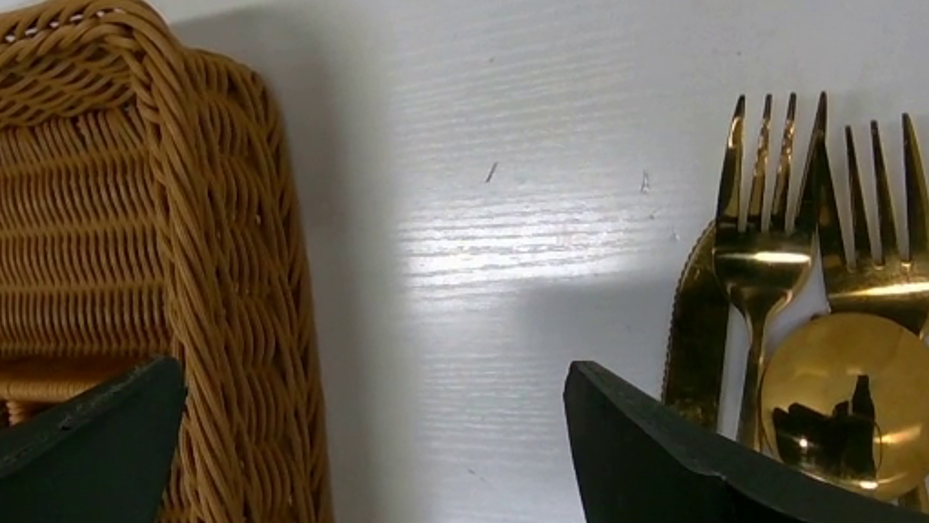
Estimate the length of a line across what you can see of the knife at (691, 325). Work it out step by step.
Physical size ≈ 1.4 cm
Opposite edges: (672, 324), (726, 329)
Size in pixels = √((726 - 672)² + (329 - 324)²) = 54 px
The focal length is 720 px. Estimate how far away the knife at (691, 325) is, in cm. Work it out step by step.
Depth = focal length · physical size / size in pixels = 720 · 1.4 / 54 = 18.7 cm
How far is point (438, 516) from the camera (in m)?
0.244
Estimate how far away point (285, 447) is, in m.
0.246
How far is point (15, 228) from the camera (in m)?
0.331
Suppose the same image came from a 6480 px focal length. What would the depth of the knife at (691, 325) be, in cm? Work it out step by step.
Depth = focal length · physical size / size in pixels = 6480 · 1.4 / 54 = 168.0 cm
